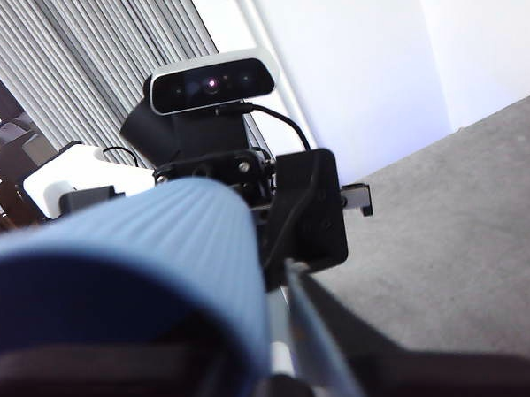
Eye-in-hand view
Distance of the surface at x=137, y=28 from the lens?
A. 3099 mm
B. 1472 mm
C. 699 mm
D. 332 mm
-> B
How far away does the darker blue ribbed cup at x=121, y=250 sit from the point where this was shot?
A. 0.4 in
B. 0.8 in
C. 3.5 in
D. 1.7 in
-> C
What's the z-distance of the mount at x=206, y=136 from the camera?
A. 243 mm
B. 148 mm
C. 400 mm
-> A
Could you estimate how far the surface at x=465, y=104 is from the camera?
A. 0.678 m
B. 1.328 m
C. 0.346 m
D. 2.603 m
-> B
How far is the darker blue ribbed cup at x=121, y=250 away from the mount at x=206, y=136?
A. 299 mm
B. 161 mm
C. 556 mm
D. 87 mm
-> B
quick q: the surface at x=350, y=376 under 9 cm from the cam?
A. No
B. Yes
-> B
